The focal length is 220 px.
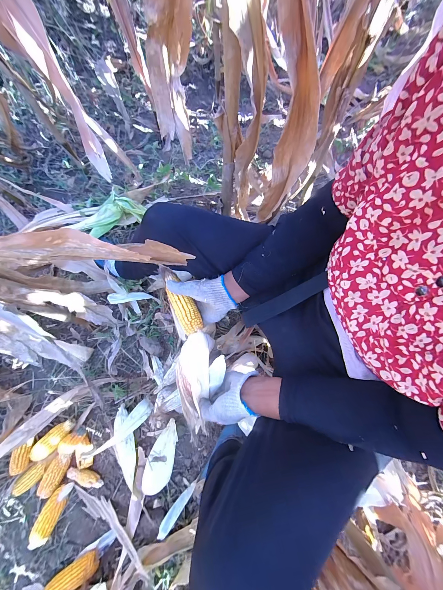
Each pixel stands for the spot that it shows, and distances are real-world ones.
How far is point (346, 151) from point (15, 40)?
40.86 inches

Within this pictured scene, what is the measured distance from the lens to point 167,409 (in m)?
0.586

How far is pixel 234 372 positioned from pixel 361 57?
0.664 metres

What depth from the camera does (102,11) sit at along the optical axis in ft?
3.510

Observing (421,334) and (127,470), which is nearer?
(421,334)

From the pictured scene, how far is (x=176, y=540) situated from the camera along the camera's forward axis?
23.59 inches

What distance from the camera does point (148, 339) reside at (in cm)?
69.5

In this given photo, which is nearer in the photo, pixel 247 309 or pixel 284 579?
pixel 284 579

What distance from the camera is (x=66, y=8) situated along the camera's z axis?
1002 mm

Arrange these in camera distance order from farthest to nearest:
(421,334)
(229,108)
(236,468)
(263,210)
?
(263,210)
(229,108)
(236,468)
(421,334)

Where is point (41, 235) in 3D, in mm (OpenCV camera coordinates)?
(-185, -62, 229)

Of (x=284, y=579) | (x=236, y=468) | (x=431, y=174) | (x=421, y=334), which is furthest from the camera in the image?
(x=236, y=468)

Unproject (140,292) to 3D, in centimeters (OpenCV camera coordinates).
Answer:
(-27.6, -0.9, 76.4)

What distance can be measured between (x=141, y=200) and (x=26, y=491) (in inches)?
37.84

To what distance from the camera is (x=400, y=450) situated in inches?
10.24

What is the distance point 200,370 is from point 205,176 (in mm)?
735

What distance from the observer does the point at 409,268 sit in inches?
8.58

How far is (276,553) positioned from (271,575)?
0.019 meters

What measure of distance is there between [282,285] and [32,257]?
1.187ft

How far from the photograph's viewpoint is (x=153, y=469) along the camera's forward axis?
0.624m

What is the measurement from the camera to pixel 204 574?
239mm

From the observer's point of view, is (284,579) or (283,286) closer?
(284,579)

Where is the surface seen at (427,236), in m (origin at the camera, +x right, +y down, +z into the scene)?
(0.187, -0.053, 0.202)
